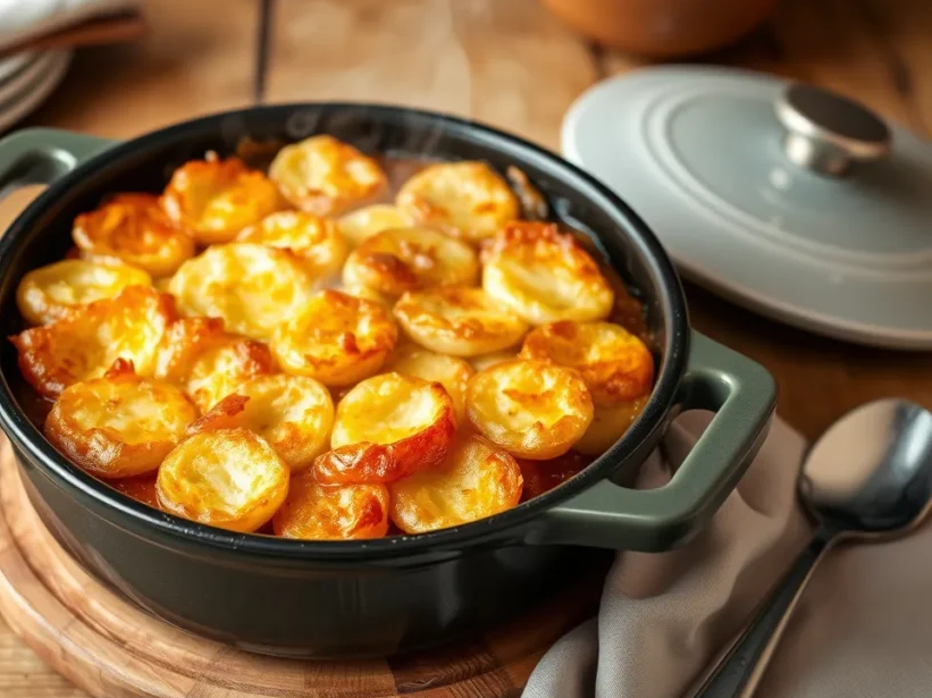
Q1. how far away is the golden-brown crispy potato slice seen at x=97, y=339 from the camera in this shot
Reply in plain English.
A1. The golden-brown crispy potato slice seen at x=97, y=339 sits about 67.5 cm away.

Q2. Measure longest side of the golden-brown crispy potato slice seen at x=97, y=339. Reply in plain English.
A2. Around 6.3 cm, longest side.

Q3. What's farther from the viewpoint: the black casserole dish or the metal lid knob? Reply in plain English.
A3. My answer is the metal lid knob.

